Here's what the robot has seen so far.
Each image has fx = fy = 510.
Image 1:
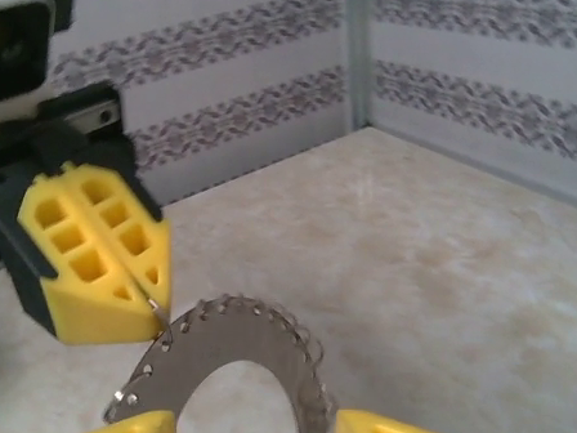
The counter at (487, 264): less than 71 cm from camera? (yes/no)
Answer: yes
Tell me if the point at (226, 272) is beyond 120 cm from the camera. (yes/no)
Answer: no
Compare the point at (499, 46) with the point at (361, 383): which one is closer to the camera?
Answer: The point at (361, 383), it seems.
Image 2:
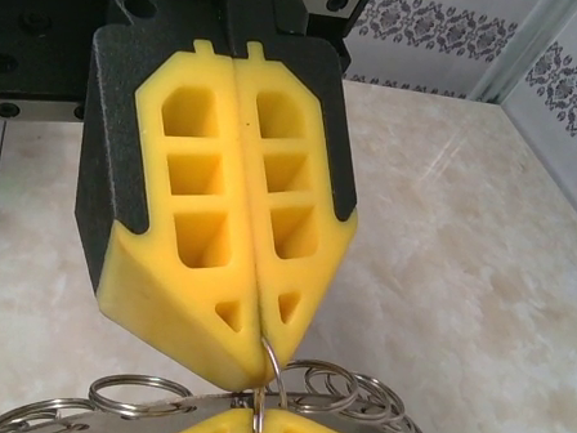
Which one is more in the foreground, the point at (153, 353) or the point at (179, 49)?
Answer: The point at (179, 49), it seems.
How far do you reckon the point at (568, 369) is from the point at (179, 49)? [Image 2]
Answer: Roughly 53.5 cm.
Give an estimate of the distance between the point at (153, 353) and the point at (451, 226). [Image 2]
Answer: ~37.6 cm
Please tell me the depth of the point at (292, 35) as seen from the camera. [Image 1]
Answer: Estimated at 86.3 cm.
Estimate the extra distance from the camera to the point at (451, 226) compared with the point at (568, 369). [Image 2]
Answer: 8.7 cm, approximately.
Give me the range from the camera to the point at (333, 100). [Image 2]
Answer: It's roughly 11.3 cm from the lens.
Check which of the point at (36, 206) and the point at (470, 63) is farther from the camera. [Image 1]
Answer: The point at (470, 63) is further away.
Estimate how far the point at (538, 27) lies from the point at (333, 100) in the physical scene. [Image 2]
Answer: Roughly 83.9 cm in a straight line.
